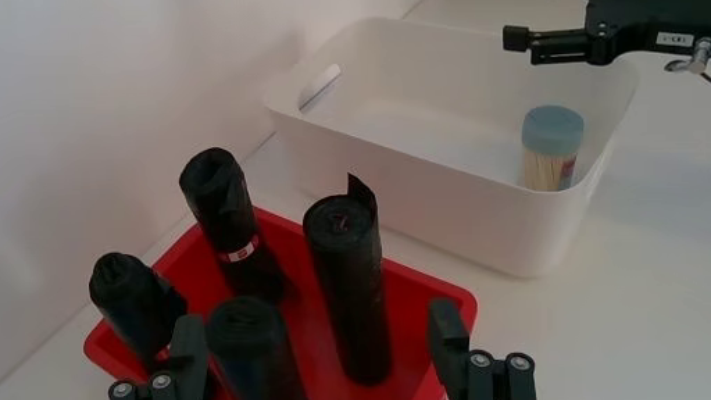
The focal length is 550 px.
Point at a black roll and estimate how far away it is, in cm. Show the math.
Pixel: (342, 235)
Opposite edges: (321, 284), (381, 277)
Size in the image = √((381 − 321)² + (284 − 277)²) = 60 px
Real size ≈ 3.8 cm
Depth = focal length × real size / size in the image = 550 × 3.8 / 60 = 34.8 cm
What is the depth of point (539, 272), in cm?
44.8
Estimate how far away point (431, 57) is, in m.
0.60
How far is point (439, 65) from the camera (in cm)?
60.3
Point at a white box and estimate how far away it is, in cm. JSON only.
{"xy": [417, 107], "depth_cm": 65.2}
